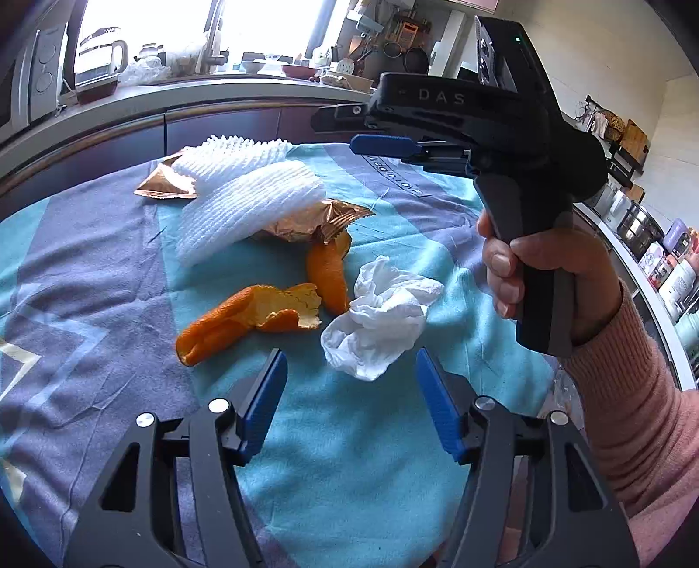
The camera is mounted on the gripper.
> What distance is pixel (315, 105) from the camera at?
Roughly 72.3 centimeters.
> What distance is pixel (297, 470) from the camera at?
Roughly 10.5 centimeters.
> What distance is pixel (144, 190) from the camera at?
Roughly 20.5 centimeters.
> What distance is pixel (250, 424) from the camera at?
Roughly 7.2 centimeters.
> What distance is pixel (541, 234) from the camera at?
Roughly 11.2 centimeters.
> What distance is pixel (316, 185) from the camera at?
Roughly 17.8 centimeters.
